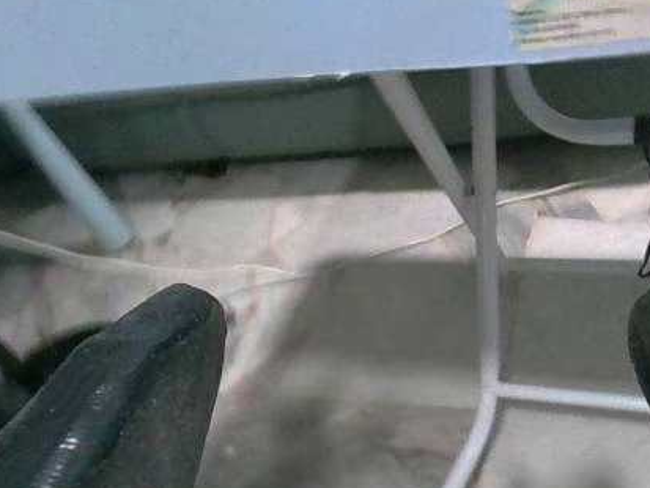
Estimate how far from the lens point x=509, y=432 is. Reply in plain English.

Point x=509, y=432 sits about 33.7 inches away.

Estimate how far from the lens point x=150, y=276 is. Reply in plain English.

Point x=150, y=276 sits about 56.7 inches away.

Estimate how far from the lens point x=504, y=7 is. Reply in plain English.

Point x=504, y=7 sits about 5.5 inches away.

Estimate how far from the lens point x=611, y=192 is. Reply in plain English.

Point x=611, y=192 sits about 46.2 inches away.

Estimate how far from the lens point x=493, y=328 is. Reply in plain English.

Point x=493, y=328 sits about 29.9 inches away.

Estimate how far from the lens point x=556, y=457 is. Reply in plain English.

Point x=556, y=457 sits about 31.7 inches away.

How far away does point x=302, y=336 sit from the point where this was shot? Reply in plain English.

I'd estimate 44.9 inches.

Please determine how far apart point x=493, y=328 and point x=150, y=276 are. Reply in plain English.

~35.3 inches

